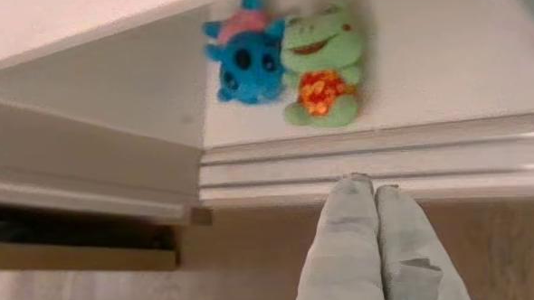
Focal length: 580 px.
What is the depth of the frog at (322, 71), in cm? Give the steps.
Physical span: about 17.2 cm
Edge pixels: (322, 9), (322, 126)
Span in the image = 126 - 9 = 117 px
Distance from the camera = focal length * physical span / span in the image = 580 * 17.2 / 117 = 85.3 cm
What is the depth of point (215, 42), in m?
0.989
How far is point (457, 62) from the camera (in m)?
0.815
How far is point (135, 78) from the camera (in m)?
0.969
